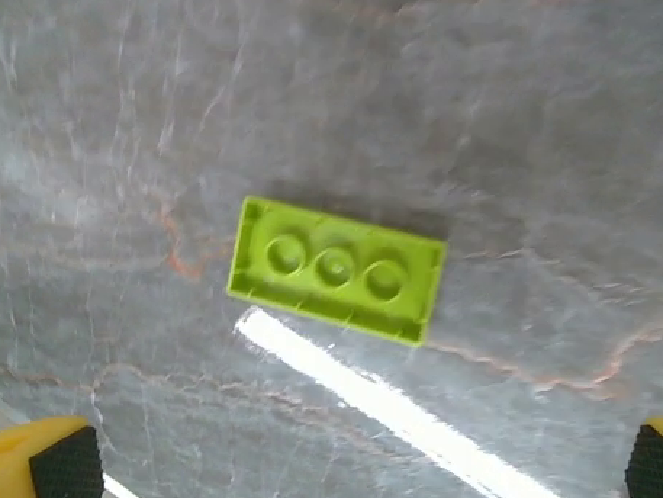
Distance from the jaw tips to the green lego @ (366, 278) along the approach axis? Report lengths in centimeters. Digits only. 8.0
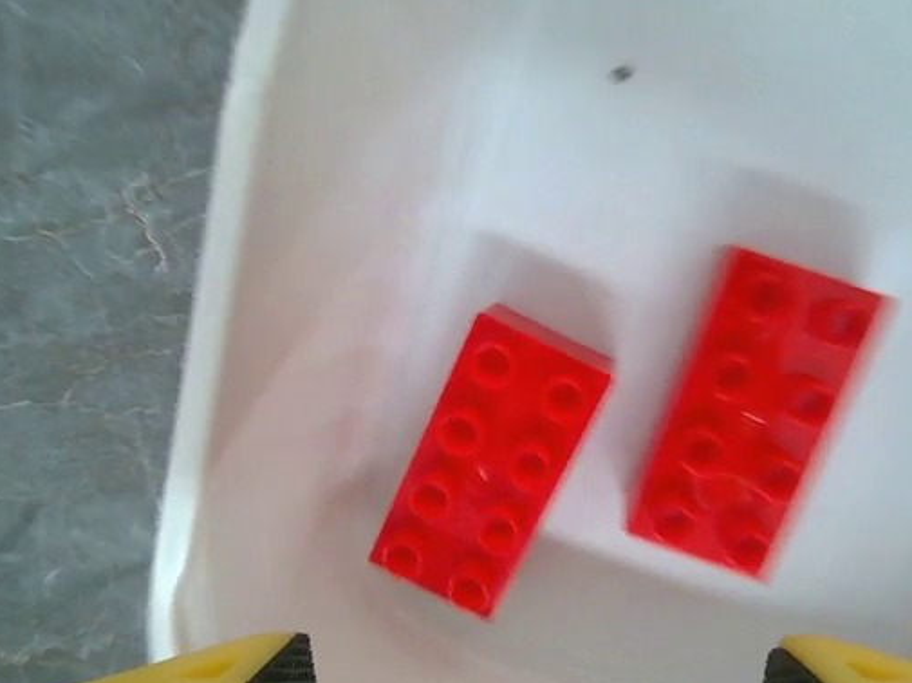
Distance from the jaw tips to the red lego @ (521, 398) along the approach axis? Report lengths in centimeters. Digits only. 6.1
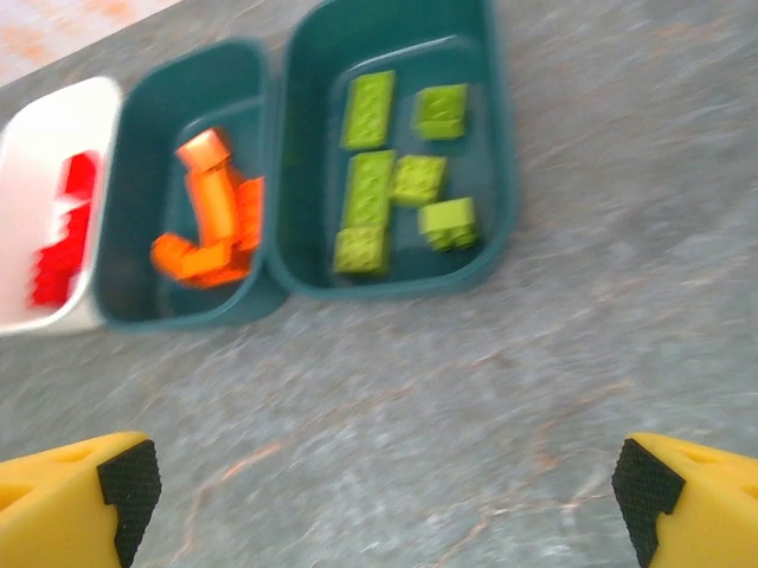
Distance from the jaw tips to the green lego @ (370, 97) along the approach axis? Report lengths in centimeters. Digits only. 33.4
